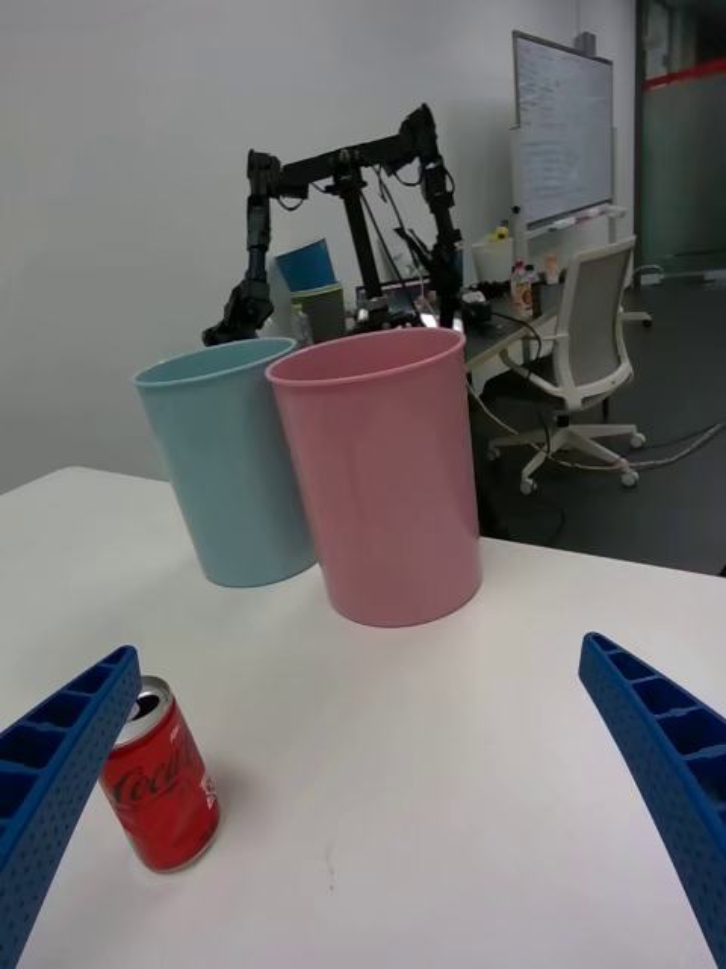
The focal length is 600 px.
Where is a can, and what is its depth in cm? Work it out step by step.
Position in the image: (161, 795)
Endpoints: (108, 797), (200, 755)
Size in the image = sqrt((200 - 108)^2 + (797 - 755)^2) = 101 px
True size ≈ 5.3 cm
Depth = focal length * true size / size in the image = 600 * 5.3 / 101 = 31.5 cm
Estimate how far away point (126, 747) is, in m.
0.301
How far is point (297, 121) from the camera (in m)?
2.152
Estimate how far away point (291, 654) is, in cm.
50.2
